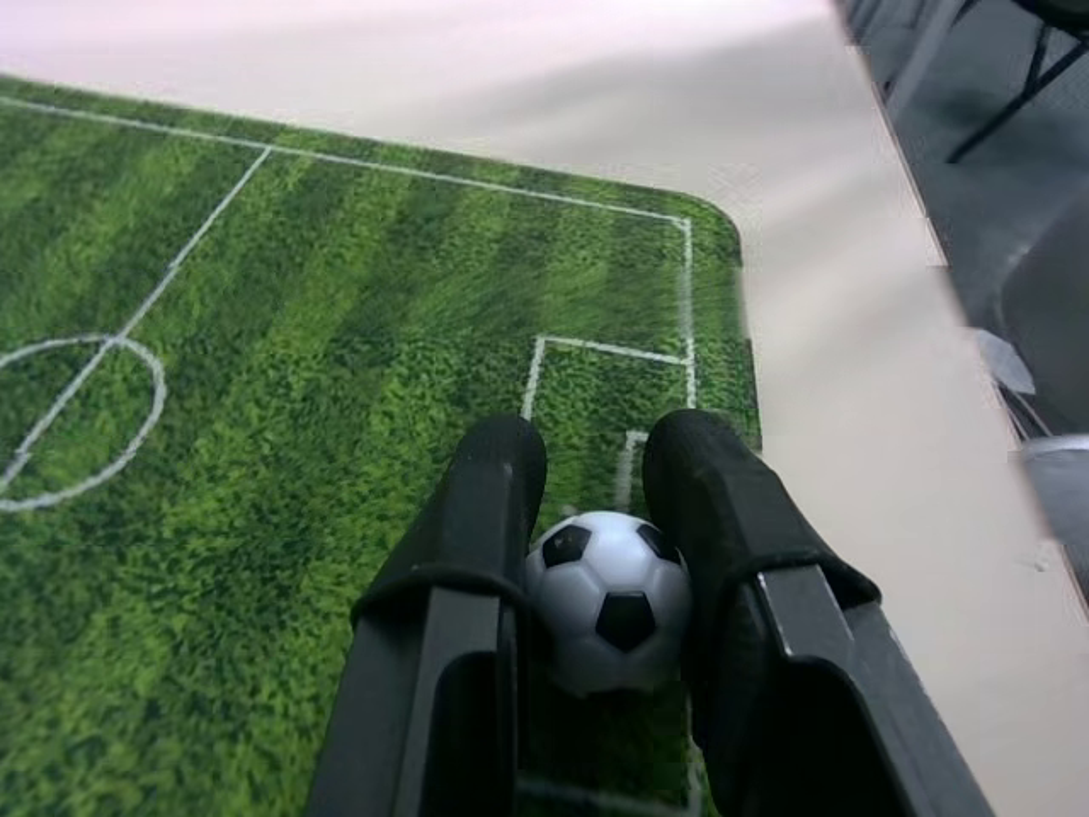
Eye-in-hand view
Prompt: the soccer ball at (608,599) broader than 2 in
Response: no

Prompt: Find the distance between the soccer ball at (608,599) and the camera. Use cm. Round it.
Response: 8 cm from the camera.

